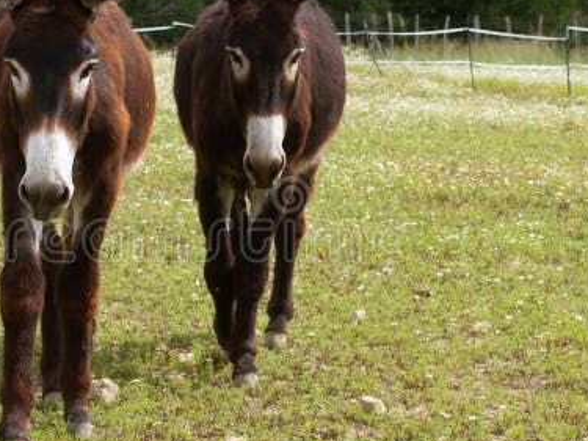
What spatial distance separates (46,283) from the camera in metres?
5.27

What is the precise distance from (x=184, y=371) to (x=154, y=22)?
36.2 m

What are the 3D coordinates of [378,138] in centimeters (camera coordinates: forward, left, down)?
(1541, -118, -115)

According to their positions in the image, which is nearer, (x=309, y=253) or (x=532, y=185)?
(x=309, y=253)

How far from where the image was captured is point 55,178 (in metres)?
4.20

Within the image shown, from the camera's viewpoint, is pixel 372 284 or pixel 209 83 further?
pixel 372 284

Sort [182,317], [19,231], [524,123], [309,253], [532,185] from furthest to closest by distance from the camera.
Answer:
1. [524,123]
2. [532,185]
3. [309,253]
4. [182,317]
5. [19,231]

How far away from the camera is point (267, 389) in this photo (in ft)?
19.3

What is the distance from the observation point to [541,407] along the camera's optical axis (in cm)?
568

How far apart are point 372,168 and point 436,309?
5.61 metres

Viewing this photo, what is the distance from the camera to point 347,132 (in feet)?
52.5

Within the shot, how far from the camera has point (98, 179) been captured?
5060mm

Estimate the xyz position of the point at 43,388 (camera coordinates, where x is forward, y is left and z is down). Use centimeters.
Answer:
(557, 131, 88)

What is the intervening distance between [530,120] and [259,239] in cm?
1284

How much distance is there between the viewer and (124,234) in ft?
30.5

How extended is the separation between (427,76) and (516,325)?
817 inches

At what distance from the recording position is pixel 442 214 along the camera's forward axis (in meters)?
10.6

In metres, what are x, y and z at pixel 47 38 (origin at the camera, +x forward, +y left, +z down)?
(4.45, 1.03, -0.76)

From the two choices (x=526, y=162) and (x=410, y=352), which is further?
(x=526, y=162)

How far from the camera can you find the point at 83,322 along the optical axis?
17.0 ft

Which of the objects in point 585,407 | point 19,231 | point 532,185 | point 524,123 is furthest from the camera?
point 524,123

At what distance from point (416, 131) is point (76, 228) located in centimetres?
1180

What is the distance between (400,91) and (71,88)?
19205 millimetres
